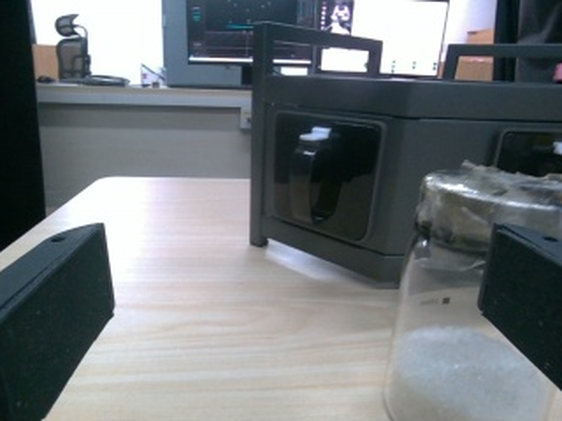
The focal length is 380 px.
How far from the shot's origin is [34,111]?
1.203 meters

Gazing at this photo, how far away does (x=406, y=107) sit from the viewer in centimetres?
25.7

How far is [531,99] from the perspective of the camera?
271 millimetres

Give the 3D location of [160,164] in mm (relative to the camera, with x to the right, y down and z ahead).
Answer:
(-513, -198, 1597)

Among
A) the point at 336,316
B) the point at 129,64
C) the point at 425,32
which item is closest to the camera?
the point at 336,316

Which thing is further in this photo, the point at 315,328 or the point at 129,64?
the point at 129,64

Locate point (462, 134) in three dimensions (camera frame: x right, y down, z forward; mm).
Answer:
(124, -52, 269)

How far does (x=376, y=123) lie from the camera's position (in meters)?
0.267

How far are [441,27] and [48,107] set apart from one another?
1786 millimetres

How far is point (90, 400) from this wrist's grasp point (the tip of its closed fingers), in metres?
0.137

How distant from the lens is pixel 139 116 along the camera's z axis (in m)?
1.521

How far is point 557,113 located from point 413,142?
0.106m

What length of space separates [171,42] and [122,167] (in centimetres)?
70.4

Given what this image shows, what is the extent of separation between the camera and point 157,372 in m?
0.196

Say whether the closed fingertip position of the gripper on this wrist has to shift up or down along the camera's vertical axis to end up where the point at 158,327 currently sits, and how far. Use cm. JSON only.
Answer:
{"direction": "down", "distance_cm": 6.6}

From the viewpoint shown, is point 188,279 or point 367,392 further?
point 188,279

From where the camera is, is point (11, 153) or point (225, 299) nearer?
point (225, 299)

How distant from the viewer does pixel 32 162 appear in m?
1.236

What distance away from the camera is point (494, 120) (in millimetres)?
270

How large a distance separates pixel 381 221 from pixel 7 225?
1.389 m

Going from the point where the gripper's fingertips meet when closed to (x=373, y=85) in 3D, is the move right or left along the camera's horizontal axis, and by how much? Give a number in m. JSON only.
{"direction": "right", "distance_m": 0.060}

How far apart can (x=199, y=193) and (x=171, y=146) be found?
111.0 centimetres

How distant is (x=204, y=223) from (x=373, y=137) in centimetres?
23.5

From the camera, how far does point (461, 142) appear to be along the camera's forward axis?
27.1cm

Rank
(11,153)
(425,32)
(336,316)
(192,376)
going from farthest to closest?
(425,32) → (11,153) → (336,316) → (192,376)

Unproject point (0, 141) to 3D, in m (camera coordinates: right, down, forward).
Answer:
(-0.911, -0.226, 1.177)

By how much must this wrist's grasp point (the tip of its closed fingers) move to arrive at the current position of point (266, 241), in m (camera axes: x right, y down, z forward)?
(-0.018, 0.023, 0.269)
